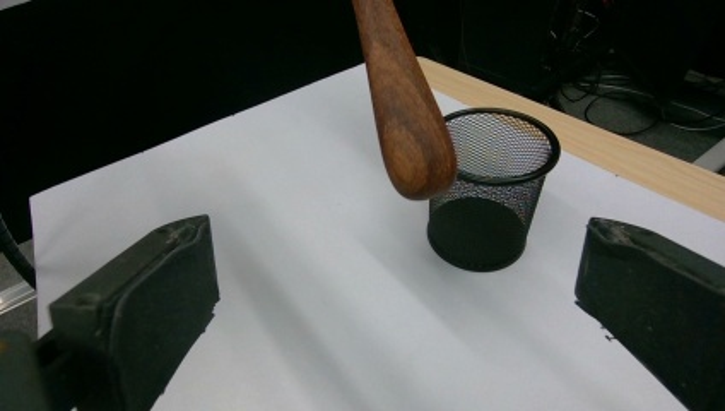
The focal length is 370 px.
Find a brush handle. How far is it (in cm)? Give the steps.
Pixel: (416, 146)
Endpoints: (373, 103), (429, 89)
Size in the image = sqrt((429 - 373)^2 + (103 - 89)^2) = 58 px
Physical size ≈ 2.4 cm
Depth = focal length * physical size / size in the image = 370 * 2.4 / 58 = 15.3 cm
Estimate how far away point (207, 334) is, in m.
0.279
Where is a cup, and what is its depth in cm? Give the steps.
Pixel: (506, 148)
Endpoints: (477, 271), (507, 110)
Size in the image = sqrt((507 - 477)^2 + (271 - 110)^2) = 164 px
Physical size ≈ 12.7 cm
Depth = focal length * physical size / size in the image = 370 * 12.7 / 164 = 28.7 cm
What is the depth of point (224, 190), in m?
0.403
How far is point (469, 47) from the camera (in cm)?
149.4
